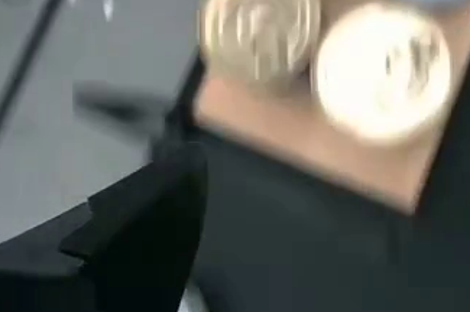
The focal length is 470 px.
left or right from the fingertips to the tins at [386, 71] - Right.
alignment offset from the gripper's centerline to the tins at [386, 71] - Right 44 millimeters; down 30 millimeters.
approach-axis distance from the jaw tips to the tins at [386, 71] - 172 millimeters.
